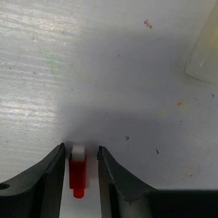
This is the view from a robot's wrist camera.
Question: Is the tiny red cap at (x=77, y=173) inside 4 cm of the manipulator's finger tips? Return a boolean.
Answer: true

